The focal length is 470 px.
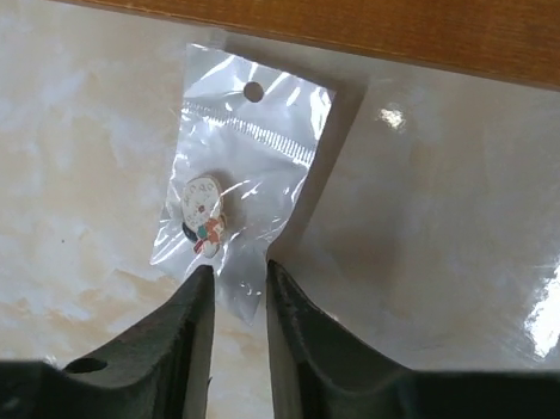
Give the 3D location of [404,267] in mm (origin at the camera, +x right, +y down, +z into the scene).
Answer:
(36, 17, 138)

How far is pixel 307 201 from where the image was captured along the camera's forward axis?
0.466 feet

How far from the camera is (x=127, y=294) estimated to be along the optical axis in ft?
0.573

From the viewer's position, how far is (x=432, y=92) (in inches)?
4.86

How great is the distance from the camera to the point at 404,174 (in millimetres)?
131

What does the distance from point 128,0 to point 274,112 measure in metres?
0.048

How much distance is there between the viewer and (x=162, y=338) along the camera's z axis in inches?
3.41

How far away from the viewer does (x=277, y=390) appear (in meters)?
0.117

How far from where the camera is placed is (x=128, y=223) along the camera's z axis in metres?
0.166

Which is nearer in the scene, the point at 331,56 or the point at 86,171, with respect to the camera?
the point at 331,56

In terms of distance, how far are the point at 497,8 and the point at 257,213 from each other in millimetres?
80

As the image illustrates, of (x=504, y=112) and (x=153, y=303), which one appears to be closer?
(x=504, y=112)

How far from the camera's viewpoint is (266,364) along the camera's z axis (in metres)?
0.162

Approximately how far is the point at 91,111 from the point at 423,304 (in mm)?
126

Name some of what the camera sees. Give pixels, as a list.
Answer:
- small clear bag [241,159]

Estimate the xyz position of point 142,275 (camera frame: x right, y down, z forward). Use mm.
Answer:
(-51, 24, 170)

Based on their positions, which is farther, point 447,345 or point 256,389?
point 256,389

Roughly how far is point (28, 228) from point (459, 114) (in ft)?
0.535
